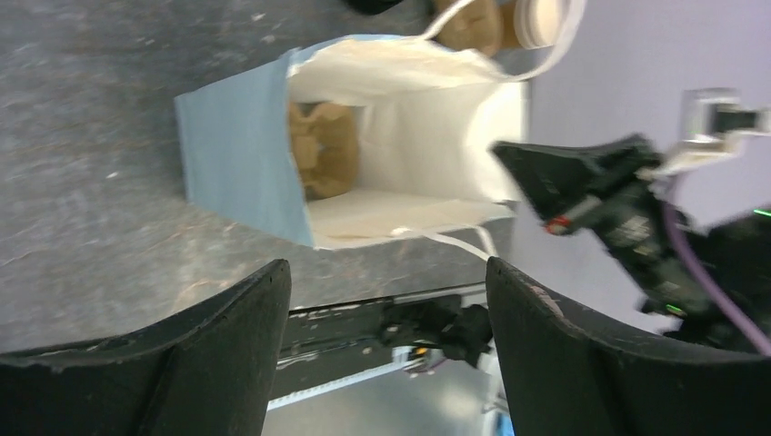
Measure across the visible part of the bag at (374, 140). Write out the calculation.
Actual size ≈ 34.8 cm
Endpoints: (187, 196), (524, 97)
Size in the image = sqrt((524 - 187)^2 + (196 - 97)^2) = 351 px
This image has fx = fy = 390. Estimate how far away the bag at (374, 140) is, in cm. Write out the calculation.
Distance from the camera = focal length * actual size / size in the image = 390 * 34.8 / 351 = 38.7 cm
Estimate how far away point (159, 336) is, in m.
0.081
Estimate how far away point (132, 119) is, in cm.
37.3
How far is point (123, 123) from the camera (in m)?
0.368
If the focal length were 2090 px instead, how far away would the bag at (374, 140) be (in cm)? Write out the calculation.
Distance from the camera = focal length * actual size / size in the image = 2090 * 34.8 / 351 = 207.2 cm
